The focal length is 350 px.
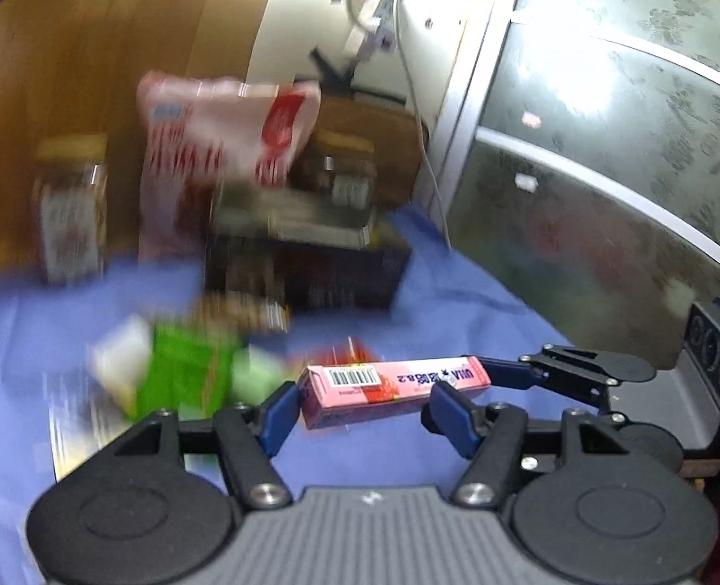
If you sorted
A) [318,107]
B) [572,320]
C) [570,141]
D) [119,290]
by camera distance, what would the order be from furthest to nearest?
[572,320] → [570,141] → [318,107] → [119,290]

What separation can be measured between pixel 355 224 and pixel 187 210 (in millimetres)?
199

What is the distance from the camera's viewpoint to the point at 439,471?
218mm

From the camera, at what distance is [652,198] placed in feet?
1.284

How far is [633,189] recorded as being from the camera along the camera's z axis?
0.412 m

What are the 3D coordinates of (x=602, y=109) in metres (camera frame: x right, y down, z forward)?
(0.393, -0.308, 0.418)

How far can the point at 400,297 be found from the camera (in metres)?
0.419

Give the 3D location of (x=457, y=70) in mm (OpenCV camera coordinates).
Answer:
(191, -451, 590)

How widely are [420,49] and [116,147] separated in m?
0.534

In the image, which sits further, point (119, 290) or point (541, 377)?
point (119, 290)

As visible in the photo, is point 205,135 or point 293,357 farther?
point 205,135

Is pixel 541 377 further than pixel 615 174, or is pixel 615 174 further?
pixel 615 174

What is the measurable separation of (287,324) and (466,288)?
0.293 meters

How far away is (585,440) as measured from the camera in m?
0.075

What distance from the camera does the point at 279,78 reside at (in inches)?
16.81

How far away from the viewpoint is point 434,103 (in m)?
0.626

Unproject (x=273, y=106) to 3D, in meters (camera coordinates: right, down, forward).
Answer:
(-0.109, -0.233, 0.388)

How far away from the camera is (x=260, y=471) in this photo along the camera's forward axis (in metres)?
0.066

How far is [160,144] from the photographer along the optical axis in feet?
1.081

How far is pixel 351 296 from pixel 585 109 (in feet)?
1.646

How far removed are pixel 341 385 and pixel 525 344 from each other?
32.9 cm

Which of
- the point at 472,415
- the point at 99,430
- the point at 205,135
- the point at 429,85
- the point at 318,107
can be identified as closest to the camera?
the point at 472,415

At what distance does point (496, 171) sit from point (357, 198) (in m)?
0.297
